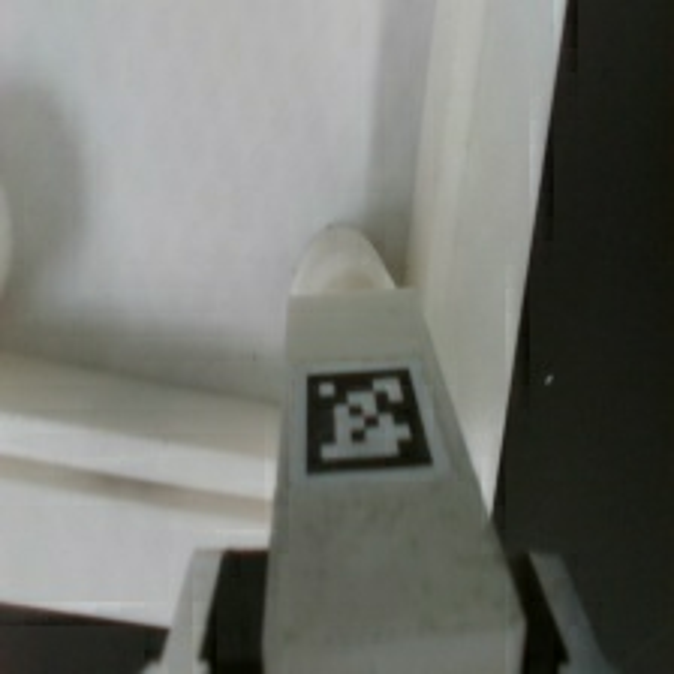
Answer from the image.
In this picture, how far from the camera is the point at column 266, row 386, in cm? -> 15.6 cm
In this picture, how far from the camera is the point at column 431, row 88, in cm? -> 14.1 cm
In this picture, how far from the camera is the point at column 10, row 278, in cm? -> 14.3 cm
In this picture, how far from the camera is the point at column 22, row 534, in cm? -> 12.9 cm
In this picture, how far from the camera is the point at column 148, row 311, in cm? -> 14.8 cm
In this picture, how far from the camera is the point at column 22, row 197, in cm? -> 14.0 cm
